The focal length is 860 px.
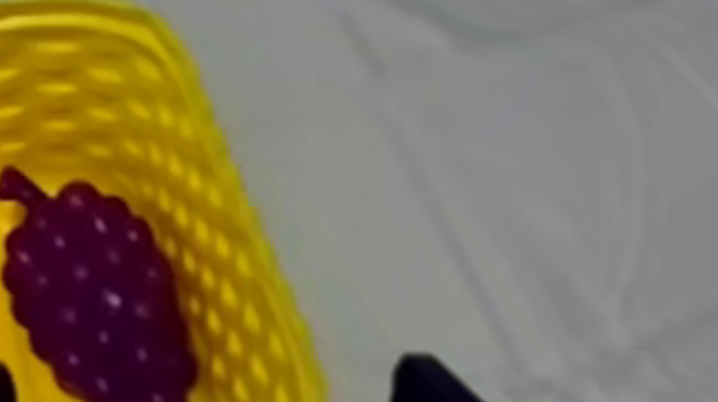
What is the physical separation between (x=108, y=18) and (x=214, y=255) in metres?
0.096

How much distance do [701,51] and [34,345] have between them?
38.4 cm

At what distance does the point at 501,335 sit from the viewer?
36.3cm

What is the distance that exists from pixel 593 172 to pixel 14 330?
279 mm

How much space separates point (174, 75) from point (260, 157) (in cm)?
10.0

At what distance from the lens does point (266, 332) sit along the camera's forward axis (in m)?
0.271

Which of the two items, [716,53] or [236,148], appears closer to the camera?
[236,148]

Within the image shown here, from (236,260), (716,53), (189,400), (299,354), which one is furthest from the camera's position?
(716,53)

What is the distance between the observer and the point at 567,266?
1.256 feet

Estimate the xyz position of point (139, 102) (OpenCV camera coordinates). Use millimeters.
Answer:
(-86, -39, 325)

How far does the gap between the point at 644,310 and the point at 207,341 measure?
0.650ft

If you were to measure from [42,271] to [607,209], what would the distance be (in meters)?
0.258

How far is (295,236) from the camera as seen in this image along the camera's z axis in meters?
0.374

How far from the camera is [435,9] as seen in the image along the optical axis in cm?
44.6

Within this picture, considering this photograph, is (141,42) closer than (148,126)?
Yes

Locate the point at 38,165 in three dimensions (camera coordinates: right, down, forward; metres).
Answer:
(-0.141, -0.016, 0.359)

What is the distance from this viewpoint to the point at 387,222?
38.2 centimetres

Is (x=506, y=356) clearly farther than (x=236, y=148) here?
No

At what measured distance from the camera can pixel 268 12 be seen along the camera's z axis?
1.416 feet

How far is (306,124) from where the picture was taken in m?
0.402

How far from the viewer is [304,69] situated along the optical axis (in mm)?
417

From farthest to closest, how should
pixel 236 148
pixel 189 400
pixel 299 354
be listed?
pixel 236 148, pixel 189 400, pixel 299 354

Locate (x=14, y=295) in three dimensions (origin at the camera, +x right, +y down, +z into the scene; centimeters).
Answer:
(-13.2, 3.7, 31.0)
